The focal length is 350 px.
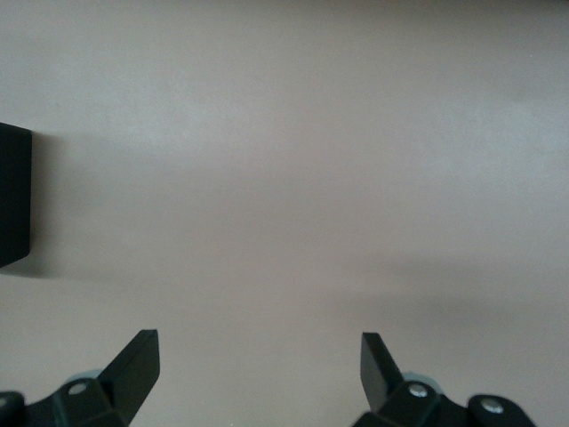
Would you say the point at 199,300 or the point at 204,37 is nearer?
the point at 204,37

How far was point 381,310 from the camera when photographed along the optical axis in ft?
1.959

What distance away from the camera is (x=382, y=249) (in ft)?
1.912

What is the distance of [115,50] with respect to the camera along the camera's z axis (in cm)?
54.9

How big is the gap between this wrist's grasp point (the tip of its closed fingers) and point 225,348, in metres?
0.491

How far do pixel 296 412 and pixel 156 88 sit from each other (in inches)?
24.20

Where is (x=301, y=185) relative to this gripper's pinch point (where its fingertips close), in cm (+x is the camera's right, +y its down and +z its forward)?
(3.6, -10.8, 40.7)

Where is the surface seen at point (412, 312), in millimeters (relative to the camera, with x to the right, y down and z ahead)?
(218, 170, 596)

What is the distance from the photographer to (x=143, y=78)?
554 millimetres

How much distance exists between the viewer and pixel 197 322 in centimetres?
60.6

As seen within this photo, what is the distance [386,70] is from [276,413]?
24.59 inches

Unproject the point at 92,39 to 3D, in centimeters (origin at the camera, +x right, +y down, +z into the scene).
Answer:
(-31.1, -28.2, 54.7)

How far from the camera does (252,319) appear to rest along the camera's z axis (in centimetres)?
60.3

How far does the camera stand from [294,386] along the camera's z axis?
2.030 feet

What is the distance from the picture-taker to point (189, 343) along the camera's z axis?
61.1cm

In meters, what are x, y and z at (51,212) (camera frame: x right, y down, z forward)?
(-0.404, -0.005, 0.585)

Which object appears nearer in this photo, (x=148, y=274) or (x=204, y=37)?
(x=204, y=37)

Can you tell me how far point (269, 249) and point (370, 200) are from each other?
187 millimetres

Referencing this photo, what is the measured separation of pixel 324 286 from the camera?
593 mm

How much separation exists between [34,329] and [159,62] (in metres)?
0.519

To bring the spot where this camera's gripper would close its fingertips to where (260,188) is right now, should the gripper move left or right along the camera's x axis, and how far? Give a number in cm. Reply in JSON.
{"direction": "left", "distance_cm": 3.4}

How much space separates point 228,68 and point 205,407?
0.596 m

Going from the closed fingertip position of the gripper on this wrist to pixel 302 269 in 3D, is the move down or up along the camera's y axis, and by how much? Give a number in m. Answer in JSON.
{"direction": "down", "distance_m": 0.033}

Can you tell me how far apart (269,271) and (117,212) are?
27.8cm
